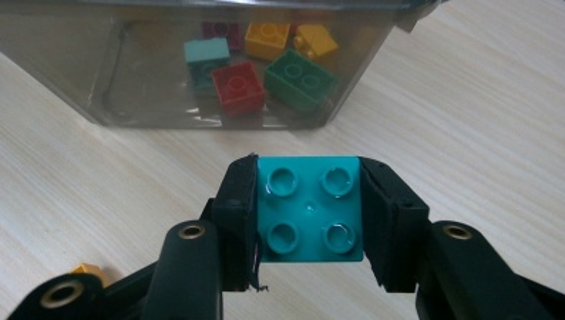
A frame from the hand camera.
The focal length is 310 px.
### Let me check the distance from the bin located at (x=64, y=68) to the teal four-stud brick located at (x=309, y=208). Use inches. Round it. Spell it out.
six inches

### How far does the camera sit from the teal four-stud brick located at (x=309, y=208), in inches? Round it. Spell it out.
four inches

### Could you estimate how far pixel (x=110, y=144) is from the camera, in inches? Round it. Spell it out.
nine inches

### If I'm looking through this camera, how far away is the bin located at (x=64, y=68), in inches? Round it. Spell it out.
six inches

### From the camera's point of view, is pixel (x=471, y=209) more than 6 inches away?
yes

### Estimate, in the real 3D scene, the distance from pixel (x=110, y=144) to pixel (x=392, y=252). Use inches. Round it. Spell it out.
nine inches

### What distance is pixel (x=369, y=299) from the camera at, in inches? Round it. Spell it out.
eight inches

